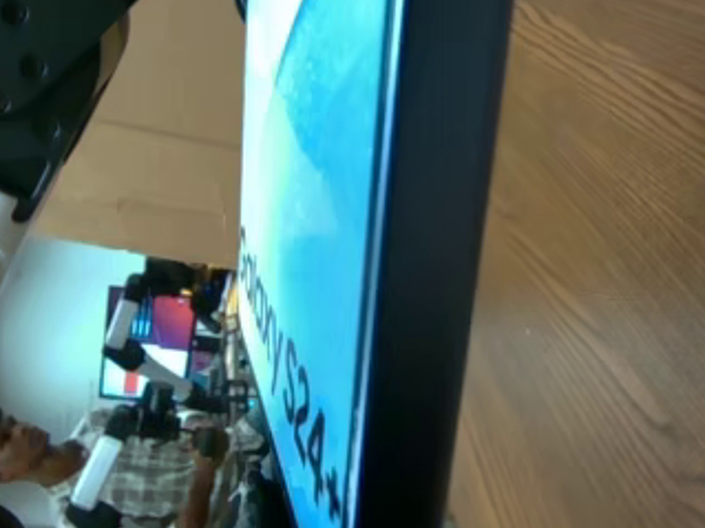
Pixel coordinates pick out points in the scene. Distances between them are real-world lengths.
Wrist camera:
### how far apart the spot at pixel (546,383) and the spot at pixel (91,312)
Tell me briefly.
Close to 156.1 inches.

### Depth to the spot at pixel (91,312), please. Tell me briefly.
162.5 inches or so.

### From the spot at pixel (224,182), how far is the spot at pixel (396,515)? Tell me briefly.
It's about 37.2 inches.

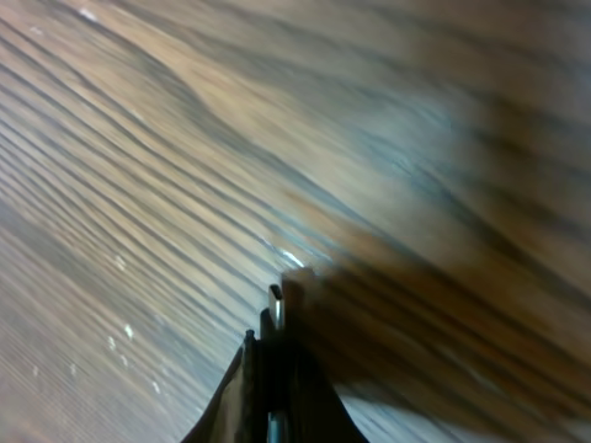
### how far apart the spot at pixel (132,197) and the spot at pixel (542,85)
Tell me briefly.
Close to 3.7 inches.

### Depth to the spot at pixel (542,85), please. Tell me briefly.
2.5 inches or so.

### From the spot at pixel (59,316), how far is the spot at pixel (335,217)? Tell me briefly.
It's about 4.2 inches.

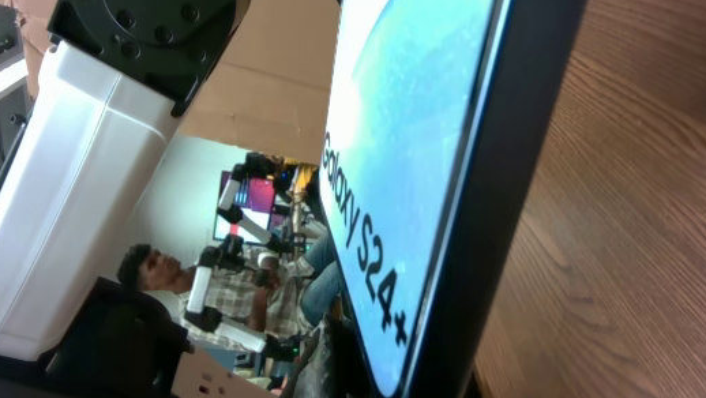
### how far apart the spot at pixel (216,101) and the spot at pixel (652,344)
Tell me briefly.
Close to 35.0 inches.

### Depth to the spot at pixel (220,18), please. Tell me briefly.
7.1 inches or so.

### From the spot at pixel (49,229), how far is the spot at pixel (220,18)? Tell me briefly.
It's about 5.3 inches.

